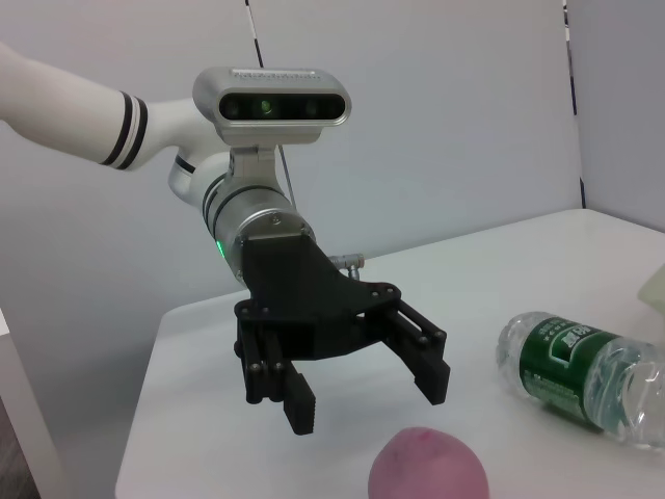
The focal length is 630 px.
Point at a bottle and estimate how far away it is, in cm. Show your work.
Pixel: (601, 376)
Edges: (574, 416), (600, 330)
Size in pixels = sqrt((600 - 574)^2 + (416 - 330)^2) = 90 px
Physical size ≈ 5.7 cm
Depth = focal length * physical size / size in pixels = 630 * 5.7 / 90 = 39.9 cm
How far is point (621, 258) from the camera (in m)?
0.686
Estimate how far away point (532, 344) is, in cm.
43.0
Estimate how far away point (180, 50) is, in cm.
76.5
